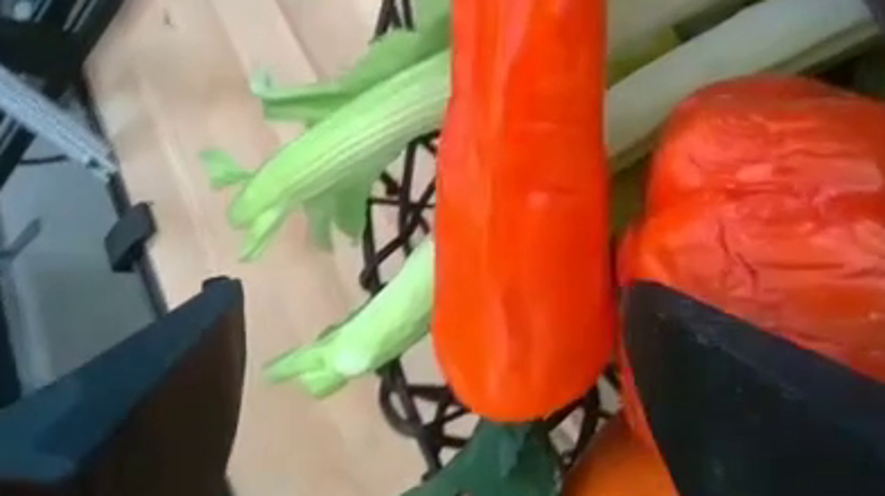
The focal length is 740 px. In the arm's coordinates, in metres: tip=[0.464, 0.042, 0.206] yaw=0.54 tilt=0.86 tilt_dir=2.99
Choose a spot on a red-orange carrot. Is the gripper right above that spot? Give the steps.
Red-orange carrot: at (518, 111)
Where the gripper would land: (576, 303)
Offset right in the image ≈ -0.004 m
Offset up in the image ≈ 0.035 m
Image right, in the arm's axes = (cos(yaw), sin(yaw)) = (cos(0.54), sin(0.54)) = (0.858, 0.514)
Image up, in the arm's axes = (-sin(yaw), cos(yaw)) = (-0.514, 0.858)
Move = offset right * image right + offset up * image up = -0.004 * (0.858, 0.514) + 0.035 * (-0.514, 0.858) = (-0.021, 0.028) m
Goal = tip + move = (0.464, 0.042) + (-0.021, 0.028) = (0.443, 0.070) m
Distance to move = sqrt((-0.021)^2 + 0.028^2) = 0.035 m
Lined up (within 0.02 m)? 0.035 >= 0.02, so no
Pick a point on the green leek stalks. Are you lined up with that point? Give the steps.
Green leek stalks: at (339, 156)
Where the gripper would land: (576, 303)
Offset right in the image ≈ -0.068 m
Offset up in the image ≈ 0.038 m
Image right, in the arm's axes = (cos(yaw), sin(yaw)) = (cos(0.54), sin(0.54)) = (0.858, 0.514)
Image up, in the arm's axes = (-sin(yaw), cos(yaw)) = (-0.514, 0.858)
Move = offset right * image right + offset up * image up = -0.068 * (0.858, 0.514) + 0.038 * (-0.514, 0.858) = (-0.078, -0.002) m
Goal = tip + move = (0.464, 0.042) + (-0.078, -0.002) = (0.386, 0.040) m
Distance to move = sqrt((-0.078)^2 + (-0.002)^2) = 0.078 m
Lined up (within 0.02 m)? 0.078 >= 0.02, so no
